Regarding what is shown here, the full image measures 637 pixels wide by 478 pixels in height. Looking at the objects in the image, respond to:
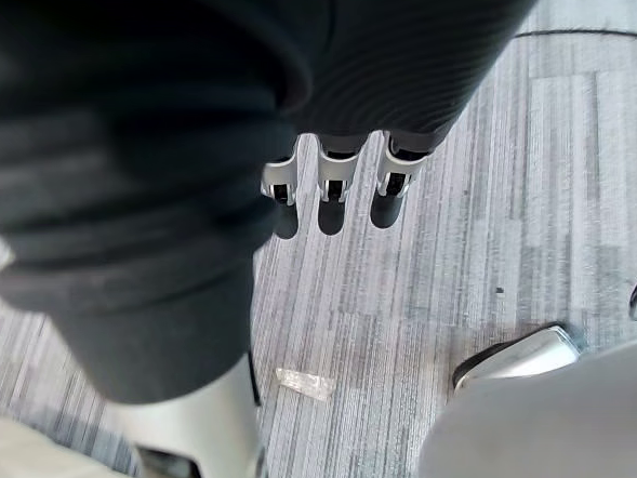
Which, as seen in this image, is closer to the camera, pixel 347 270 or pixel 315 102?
pixel 315 102

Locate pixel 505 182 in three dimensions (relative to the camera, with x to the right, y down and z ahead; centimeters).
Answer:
(33.5, -10.1, 60.6)

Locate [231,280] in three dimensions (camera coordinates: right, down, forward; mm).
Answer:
(-17, 8, 64)

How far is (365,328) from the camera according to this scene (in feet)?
2.031

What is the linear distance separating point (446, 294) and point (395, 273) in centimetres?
9.6

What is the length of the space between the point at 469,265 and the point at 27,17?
634 mm

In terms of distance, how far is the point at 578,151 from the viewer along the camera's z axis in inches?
22.76

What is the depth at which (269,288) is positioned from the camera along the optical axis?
712 millimetres

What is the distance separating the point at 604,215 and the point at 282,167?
24.51 inches

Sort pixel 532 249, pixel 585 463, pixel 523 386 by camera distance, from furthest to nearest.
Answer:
1. pixel 532 249
2. pixel 523 386
3. pixel 585 463

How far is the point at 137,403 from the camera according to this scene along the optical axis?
0.061 meters

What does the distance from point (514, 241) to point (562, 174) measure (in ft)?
0.456

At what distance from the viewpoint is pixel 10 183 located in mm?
43

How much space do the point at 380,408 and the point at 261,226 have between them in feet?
1.985

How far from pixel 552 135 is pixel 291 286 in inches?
21.84

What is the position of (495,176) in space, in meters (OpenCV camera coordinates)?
(0.322, -0.112, 0.614)

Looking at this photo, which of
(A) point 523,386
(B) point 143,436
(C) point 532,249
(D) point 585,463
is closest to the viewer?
(B) point 143,436

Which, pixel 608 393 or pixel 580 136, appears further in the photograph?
pixel 580 136

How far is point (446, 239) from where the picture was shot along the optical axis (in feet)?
2.016

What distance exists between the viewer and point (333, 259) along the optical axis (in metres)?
0.677

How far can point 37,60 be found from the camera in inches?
1.48

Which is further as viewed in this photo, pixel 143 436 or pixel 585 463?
pixel 585 463

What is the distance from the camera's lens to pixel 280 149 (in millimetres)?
67
